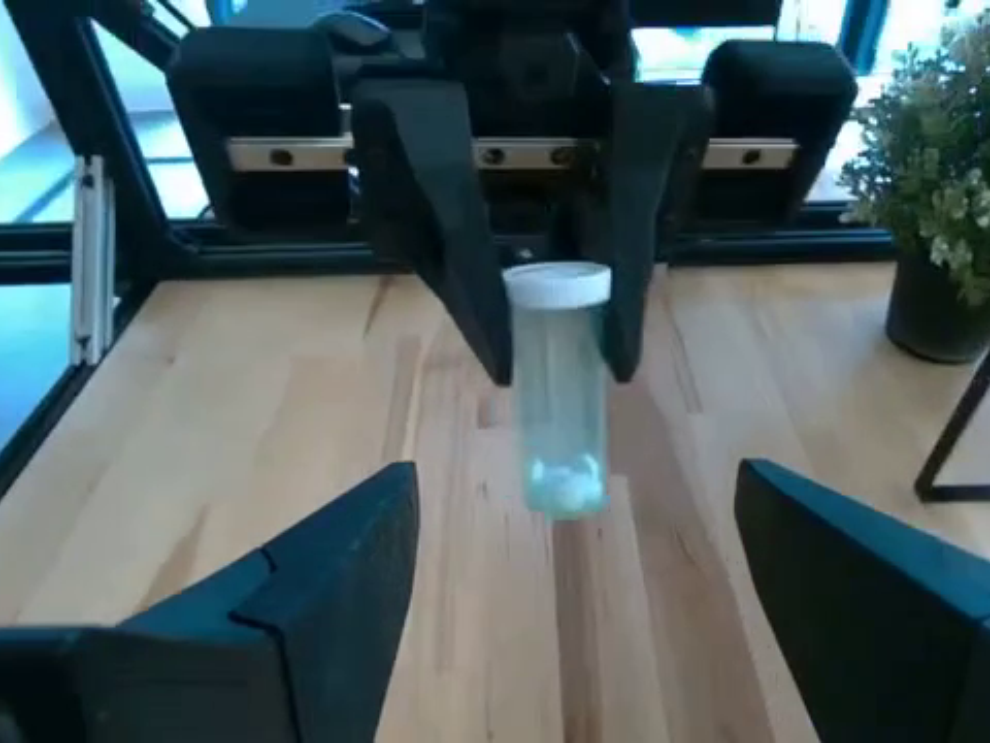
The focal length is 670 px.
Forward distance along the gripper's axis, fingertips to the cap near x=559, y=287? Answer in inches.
2.3 inches
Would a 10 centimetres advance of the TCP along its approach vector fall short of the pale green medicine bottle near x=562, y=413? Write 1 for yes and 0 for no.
0
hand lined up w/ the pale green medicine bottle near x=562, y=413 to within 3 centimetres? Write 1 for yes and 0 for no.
1
